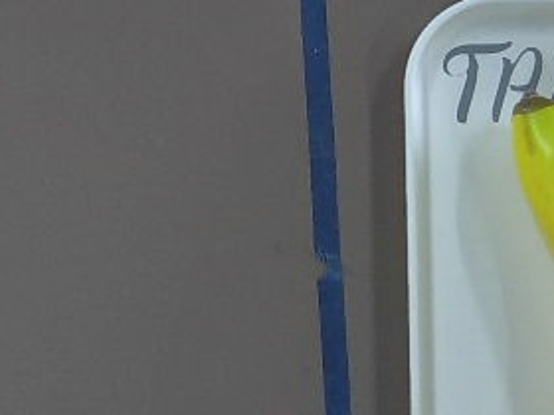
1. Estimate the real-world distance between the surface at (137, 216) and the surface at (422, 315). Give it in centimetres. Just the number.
11.6
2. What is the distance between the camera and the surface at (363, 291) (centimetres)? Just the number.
36.4
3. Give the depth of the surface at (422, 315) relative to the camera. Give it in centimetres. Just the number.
36.1
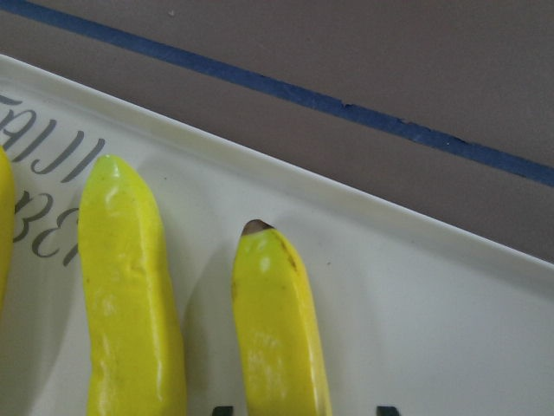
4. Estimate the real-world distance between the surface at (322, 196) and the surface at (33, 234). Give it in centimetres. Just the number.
14.1
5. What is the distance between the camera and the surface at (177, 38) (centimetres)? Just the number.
22.1
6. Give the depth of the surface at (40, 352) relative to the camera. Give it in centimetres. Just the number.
18.2
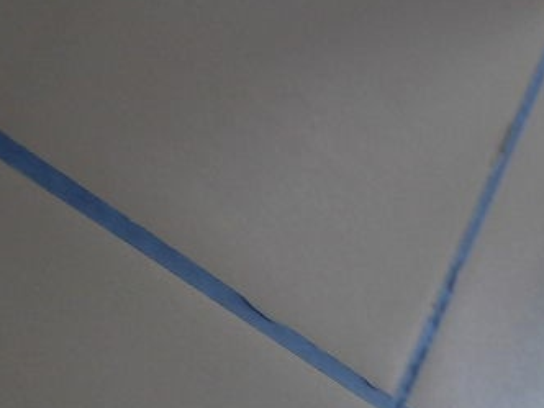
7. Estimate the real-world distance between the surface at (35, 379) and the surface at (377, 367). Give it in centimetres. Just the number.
17.8
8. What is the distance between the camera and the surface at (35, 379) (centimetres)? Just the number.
30.8
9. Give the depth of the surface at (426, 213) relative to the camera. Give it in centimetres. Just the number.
42.9
